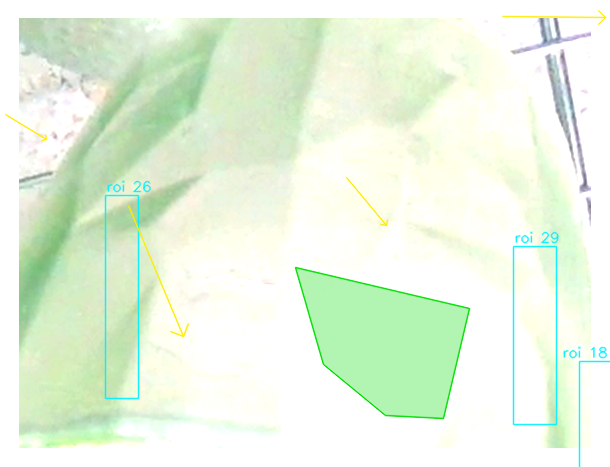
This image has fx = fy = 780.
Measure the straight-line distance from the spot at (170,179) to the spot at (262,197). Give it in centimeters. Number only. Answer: 0.9
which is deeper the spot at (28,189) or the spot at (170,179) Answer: spot at (28,189)
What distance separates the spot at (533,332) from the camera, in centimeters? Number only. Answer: 7.6
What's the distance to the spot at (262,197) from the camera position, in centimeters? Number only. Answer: 7.1
